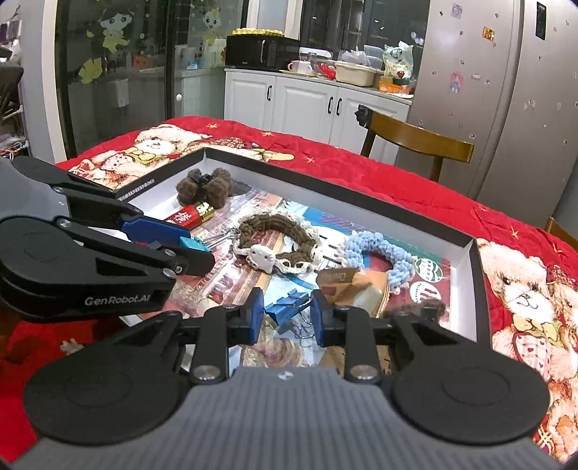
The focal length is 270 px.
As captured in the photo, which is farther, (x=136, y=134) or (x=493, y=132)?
(x=493, y=132)

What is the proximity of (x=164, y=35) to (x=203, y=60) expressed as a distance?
0.462 metres

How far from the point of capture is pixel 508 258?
25.2cm

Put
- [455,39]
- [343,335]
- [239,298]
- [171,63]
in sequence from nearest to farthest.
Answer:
[343,335]
[239,298]
[455,39]
[171,63]

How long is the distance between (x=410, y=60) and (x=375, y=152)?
70.1 cm

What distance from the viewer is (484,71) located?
2.493 ft

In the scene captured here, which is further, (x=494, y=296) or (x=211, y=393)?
(x=494, y=296)

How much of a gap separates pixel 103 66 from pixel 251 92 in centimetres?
105.1

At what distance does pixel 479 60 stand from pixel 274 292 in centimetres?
126.2

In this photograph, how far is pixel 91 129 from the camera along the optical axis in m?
1.185

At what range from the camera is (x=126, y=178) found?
0.317 m

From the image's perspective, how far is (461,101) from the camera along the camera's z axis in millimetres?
895

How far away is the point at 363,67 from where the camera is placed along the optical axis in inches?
54.96

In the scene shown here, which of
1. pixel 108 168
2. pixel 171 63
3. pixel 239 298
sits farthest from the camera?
pixel 171 63

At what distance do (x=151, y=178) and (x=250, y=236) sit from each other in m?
0.127

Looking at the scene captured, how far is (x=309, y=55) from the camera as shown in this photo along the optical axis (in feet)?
5.362

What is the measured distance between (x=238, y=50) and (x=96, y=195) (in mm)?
1957

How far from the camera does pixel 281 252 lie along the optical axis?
0.676ft

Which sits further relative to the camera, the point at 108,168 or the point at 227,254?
the point at 108,168

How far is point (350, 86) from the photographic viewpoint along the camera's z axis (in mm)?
1429

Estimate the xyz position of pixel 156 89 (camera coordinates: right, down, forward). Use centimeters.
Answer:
(-86.9, -93.9, 147.7)

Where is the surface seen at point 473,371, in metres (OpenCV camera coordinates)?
(0.046, 0.035, 0.047)

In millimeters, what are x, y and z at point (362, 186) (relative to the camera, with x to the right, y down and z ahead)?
(105, -60, 358)
